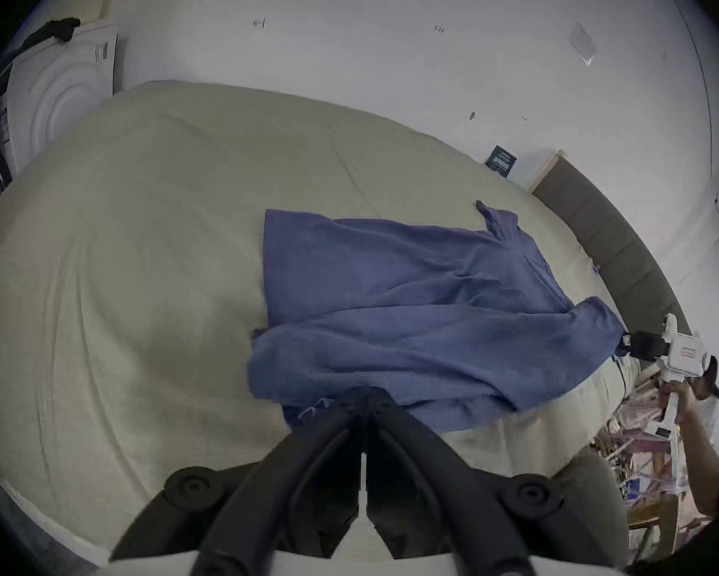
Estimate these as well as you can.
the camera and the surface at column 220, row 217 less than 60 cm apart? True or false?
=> True
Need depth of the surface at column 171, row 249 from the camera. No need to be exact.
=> Approximately 19 cm
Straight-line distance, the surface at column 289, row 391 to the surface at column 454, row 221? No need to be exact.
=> Approximately 41 cm
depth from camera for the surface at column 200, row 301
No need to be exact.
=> Approximately 18 cm
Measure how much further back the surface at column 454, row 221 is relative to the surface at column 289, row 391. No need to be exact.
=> Approximately 27 cm
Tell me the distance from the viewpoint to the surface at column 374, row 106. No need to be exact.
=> Approximately 82 cm
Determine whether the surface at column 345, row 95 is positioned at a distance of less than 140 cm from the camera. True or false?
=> True
